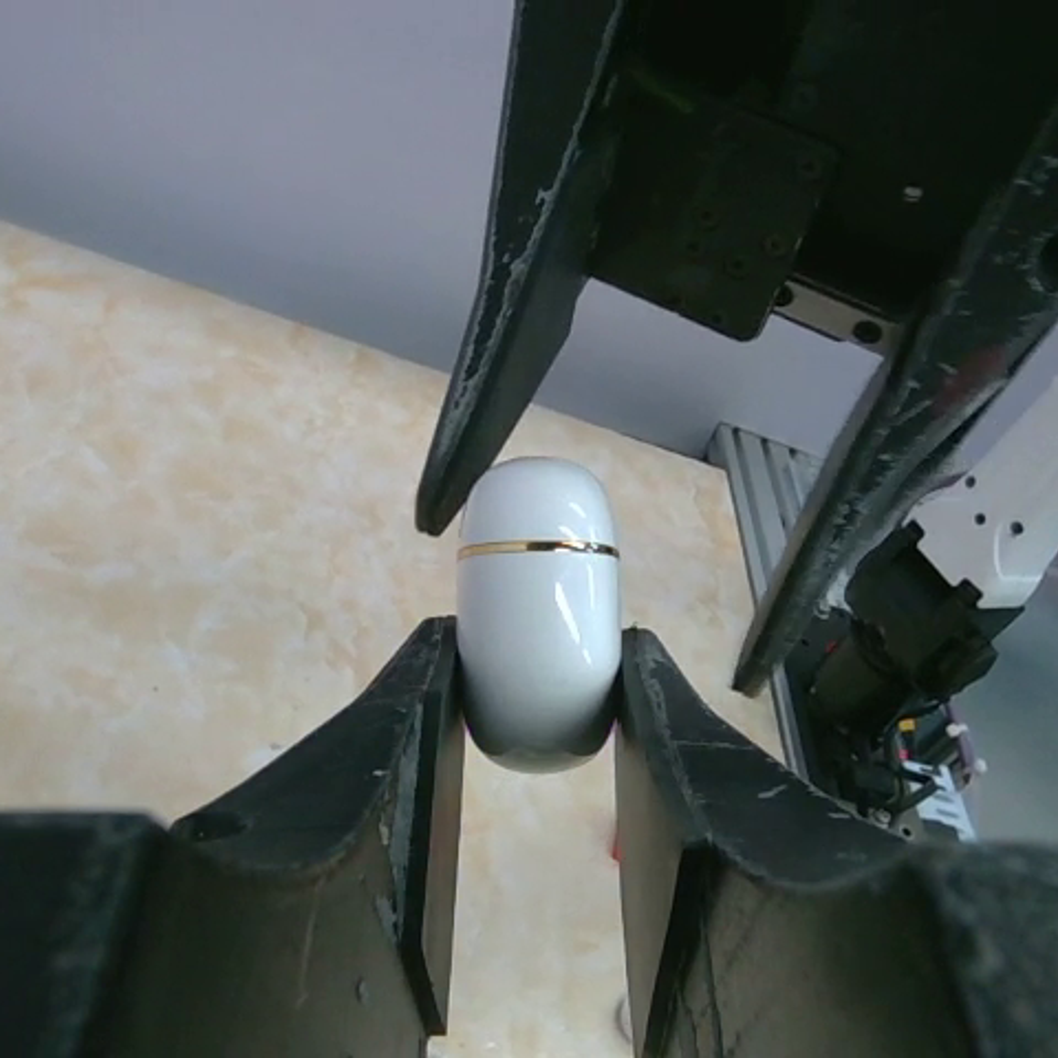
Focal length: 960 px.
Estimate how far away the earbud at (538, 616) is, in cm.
13.0
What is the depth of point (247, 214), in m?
0.748
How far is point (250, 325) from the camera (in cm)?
71.1
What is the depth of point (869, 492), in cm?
14.9
